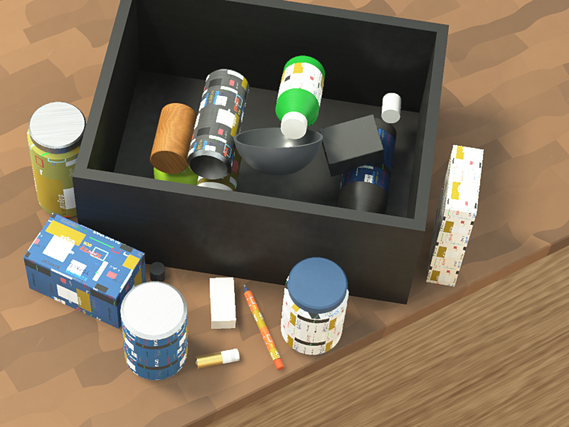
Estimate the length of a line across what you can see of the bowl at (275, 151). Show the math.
Real span: about 9.3 cm
Edge pixels: (237, 151), (318, 151)
Span in pixels = 318 - 237 = 81 px
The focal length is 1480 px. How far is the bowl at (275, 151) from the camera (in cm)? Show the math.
Distance from the camera = focal length * real span / span in pixels = 1480 * 9.3 / 81 = 169.9 cm
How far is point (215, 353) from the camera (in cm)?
173.4
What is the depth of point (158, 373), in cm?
170.6
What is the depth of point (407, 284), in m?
1.756
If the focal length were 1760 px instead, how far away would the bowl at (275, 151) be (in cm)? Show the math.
Distance from the camera = focal length * real span / span in pixels = 1760 * 9.3 / 81 = 202.1 cm
